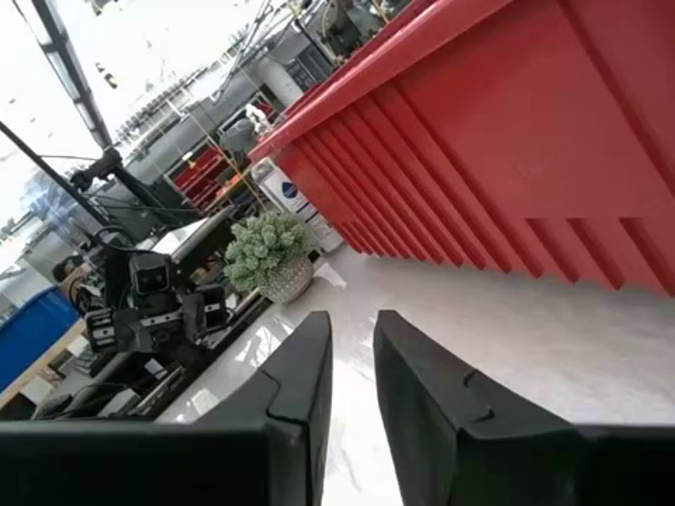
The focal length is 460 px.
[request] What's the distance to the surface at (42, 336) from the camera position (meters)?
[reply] 1.526
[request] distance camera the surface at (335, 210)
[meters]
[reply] 0.611
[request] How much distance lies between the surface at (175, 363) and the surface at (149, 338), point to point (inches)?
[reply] 10.6
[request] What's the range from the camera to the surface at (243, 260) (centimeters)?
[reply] 69.8
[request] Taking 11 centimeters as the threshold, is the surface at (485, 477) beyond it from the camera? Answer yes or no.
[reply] no
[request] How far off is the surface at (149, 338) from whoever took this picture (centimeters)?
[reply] 57.0
